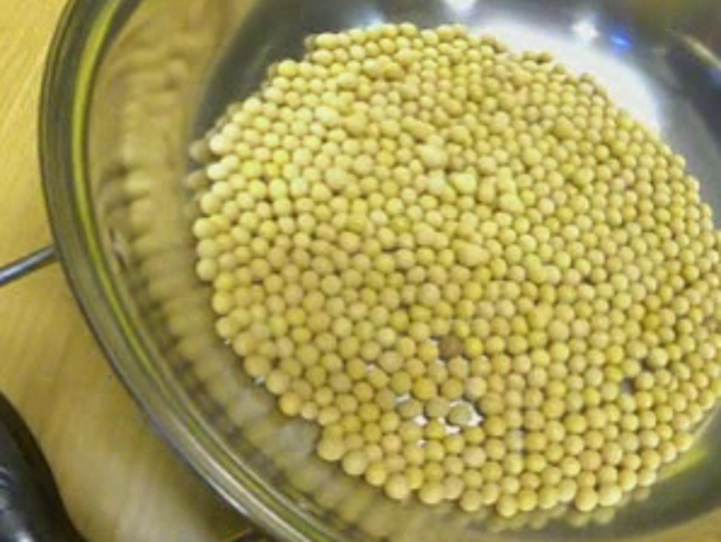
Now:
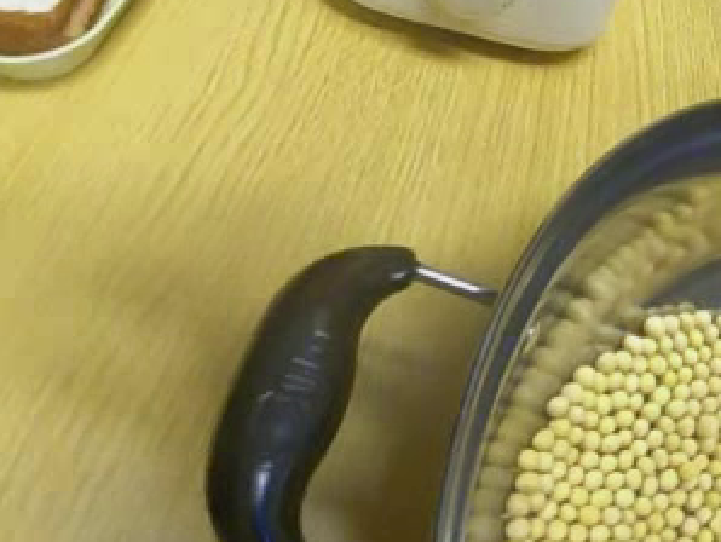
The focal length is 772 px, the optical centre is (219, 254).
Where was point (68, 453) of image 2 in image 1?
out of view
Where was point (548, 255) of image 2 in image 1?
out of view
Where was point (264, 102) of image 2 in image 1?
out of view
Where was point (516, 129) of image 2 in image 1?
out of view
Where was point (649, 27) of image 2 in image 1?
out of view
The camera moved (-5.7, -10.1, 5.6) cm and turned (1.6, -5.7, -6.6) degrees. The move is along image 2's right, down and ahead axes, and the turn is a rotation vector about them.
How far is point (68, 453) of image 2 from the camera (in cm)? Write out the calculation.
Same point in image 1: out of view, so can't triangulate
Estimated depth ~ 18.6 cm
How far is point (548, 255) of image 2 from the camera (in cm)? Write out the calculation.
Same point in image 1: out of view, so can't triangulate
Estimated depth ~ 15.0 cm
